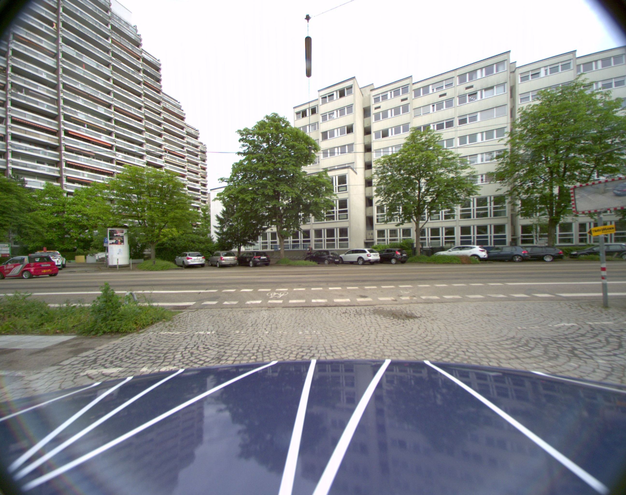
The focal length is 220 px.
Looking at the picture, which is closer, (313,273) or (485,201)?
(313,273)

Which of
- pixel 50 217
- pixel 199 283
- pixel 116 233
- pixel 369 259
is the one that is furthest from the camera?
pixel 50 217

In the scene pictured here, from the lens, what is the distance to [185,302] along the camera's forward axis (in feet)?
25.3

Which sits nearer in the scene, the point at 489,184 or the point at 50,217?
the point at 489,184

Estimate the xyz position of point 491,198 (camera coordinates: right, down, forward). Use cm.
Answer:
(2435, -704, 3018)

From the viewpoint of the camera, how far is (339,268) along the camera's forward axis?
18.6m

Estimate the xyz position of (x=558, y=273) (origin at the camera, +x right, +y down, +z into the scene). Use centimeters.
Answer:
(1350, 131, 1212)

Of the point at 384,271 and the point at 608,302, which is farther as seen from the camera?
the point at 384,271

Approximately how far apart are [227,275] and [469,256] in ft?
67.2

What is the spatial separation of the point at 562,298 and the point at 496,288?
1.73 meters

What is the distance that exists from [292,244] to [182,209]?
1361 centimetres

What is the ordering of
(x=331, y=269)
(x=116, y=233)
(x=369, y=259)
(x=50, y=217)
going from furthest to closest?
(x=50, y=217)
(x=116, y=233)
(x=369, y=259)
(x=331, y=269)

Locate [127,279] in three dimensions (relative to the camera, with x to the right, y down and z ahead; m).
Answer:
(-11.82, 1.85, 13.94)

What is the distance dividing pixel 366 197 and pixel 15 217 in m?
41.8

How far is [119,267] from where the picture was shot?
21.3 m

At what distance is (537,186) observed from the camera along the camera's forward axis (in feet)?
78.1

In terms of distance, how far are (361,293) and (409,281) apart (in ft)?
11.1

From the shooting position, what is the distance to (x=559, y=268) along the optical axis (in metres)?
14.4

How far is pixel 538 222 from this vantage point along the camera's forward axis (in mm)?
26893

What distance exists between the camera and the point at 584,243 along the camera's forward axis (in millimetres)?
27251

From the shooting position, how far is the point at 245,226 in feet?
71.6

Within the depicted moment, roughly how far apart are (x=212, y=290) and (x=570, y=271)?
65.3 feet

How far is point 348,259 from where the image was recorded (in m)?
21.2
